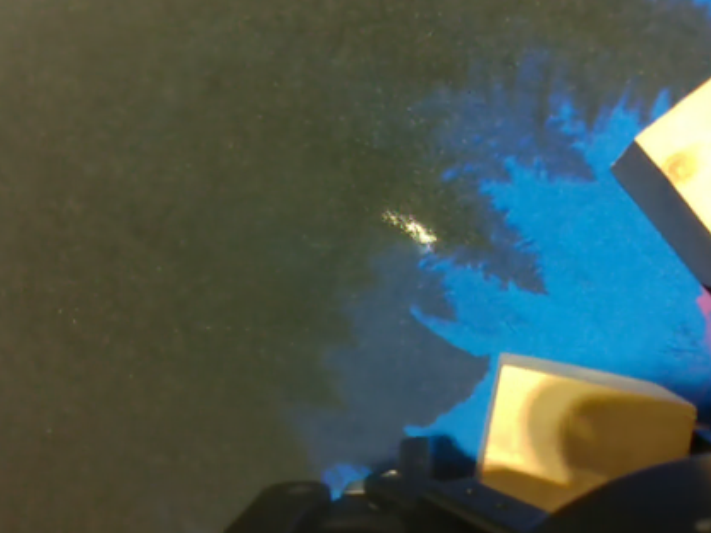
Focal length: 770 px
Distance of pixel (577, 339) from camera < 20 cm? Answer in JSON.
=> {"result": false}
Distance of pixel (98, 440) from camera < 34 cm? Answer in JSON.
=> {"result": true}
Distance of pixel (650, 65) from camera < 60 cm? Answer in JSON.
=> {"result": true}
Distance of pixel (512, 210) from camera < 10 cm? Answer in JSON.
=> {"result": false}
Distance of pixel (583, 264) from camera < 20 cm? Answer in JSON.
=> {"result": false}
